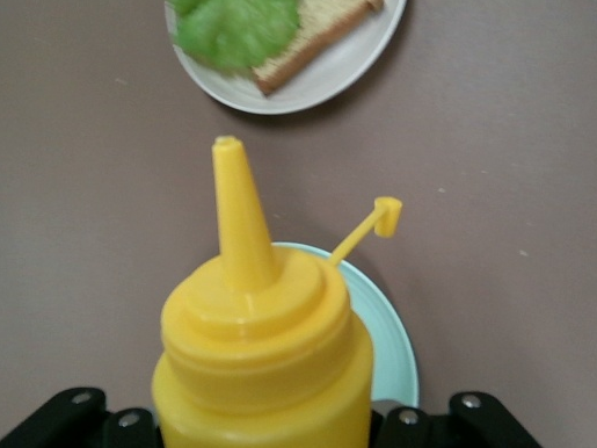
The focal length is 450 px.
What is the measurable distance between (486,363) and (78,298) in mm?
373

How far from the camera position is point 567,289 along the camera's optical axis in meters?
0.288

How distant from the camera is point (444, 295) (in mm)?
318

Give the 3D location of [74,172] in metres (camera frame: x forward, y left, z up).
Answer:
(0.450, 0.219, 0.051)

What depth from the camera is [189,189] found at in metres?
0.401

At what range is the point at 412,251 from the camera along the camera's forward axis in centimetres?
32.6

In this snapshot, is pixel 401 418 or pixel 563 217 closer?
pixel 401 418

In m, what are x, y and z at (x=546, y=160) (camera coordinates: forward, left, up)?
(0.292, -0.168, 0.043)

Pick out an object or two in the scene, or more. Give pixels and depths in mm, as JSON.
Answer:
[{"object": "yellow squeeze bottle", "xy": [259, 363], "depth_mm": 83}, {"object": "mint-green plate", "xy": [386, 339], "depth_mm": 326}]

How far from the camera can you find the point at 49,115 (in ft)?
1.519

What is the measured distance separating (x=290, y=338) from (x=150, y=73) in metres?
0.391

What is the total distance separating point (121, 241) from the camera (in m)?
0.429

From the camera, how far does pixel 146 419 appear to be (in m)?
0.110

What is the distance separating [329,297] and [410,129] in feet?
0.851

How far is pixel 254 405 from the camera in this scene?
0.086 metres

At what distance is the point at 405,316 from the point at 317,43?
0.214 meters

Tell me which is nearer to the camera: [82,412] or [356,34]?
[82,412]

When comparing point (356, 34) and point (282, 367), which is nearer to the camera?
point (282, 367)
